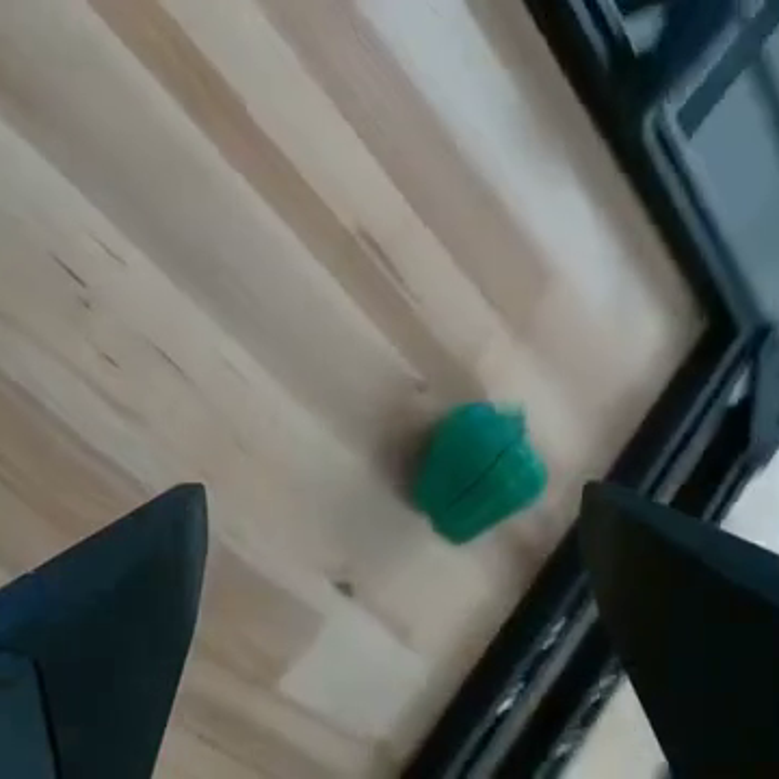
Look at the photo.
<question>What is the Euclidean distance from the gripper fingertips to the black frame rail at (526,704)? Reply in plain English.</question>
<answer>Straight-line range from the fingertips to the black frame rail at (526,704): 272 mm.</answer>
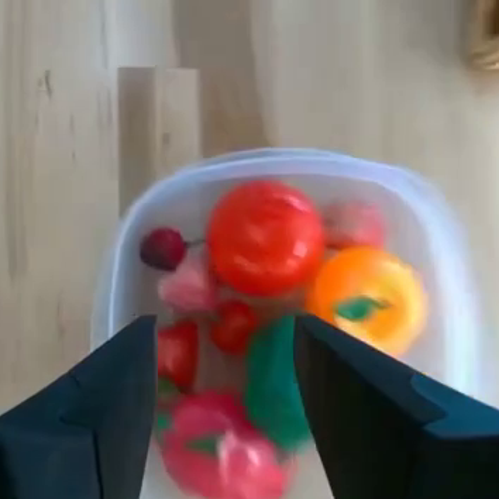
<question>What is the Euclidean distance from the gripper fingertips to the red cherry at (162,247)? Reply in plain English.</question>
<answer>Straight-line range from the fingertips to the red cherry at (162,247): 113 mm.</answer>
